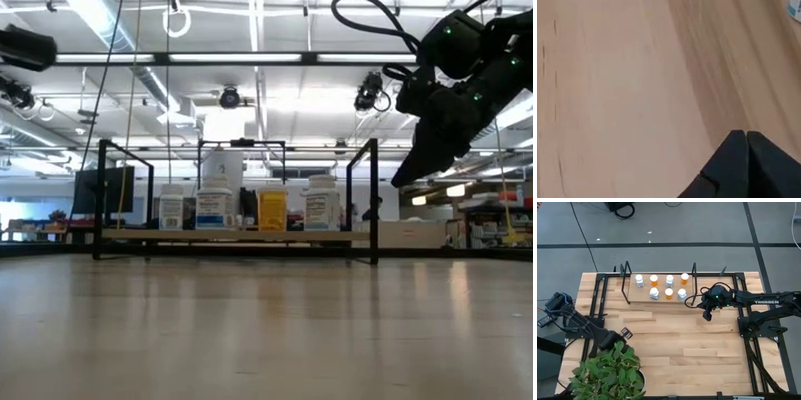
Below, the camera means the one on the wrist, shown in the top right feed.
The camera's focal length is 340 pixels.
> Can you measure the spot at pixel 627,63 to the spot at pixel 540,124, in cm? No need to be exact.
7 cm
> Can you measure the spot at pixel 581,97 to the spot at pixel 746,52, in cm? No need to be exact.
12 cm
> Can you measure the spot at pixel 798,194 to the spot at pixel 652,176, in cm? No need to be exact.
16 cm
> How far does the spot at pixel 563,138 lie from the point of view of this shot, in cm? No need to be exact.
24 cm
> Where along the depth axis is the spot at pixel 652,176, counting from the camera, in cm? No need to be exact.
22 cm
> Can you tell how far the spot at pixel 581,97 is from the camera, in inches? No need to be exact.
10 in
